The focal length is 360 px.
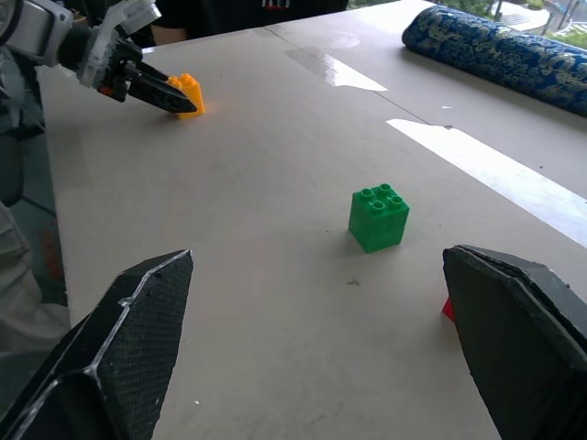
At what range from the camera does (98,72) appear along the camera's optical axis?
374mm

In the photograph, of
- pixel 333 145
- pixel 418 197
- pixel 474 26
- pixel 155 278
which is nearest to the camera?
pixel 155 278

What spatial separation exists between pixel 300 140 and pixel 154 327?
34.5 centimetres

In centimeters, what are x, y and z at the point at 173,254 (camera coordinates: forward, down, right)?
(9.2, 0.9, -2.9)

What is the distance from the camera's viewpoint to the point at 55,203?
324mm

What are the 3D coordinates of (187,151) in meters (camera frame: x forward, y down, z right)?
(0.384, -0.073, -0.108)

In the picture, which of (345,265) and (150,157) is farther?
(150,157)

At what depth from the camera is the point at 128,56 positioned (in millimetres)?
385

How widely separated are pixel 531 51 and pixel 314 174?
0.381 m

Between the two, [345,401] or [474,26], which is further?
[474,26]

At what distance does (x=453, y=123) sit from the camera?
436 millimetres

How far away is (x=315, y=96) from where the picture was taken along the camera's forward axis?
0.480 meters

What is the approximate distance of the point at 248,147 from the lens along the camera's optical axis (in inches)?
15.35

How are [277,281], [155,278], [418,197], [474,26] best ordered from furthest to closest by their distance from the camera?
1. [474,26]
2. [418,197]
3. [277,281]
4. [155,278]

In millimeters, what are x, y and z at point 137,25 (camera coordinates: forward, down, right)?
(378, -206, -161)

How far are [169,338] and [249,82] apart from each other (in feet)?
1.591

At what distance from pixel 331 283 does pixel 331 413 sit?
0.088 meters

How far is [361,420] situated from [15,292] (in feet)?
2.887

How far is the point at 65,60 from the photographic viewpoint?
37.3cm

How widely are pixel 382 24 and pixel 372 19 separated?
31 millimetres

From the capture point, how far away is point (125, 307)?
67mm

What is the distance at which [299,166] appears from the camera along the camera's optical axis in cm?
36.4
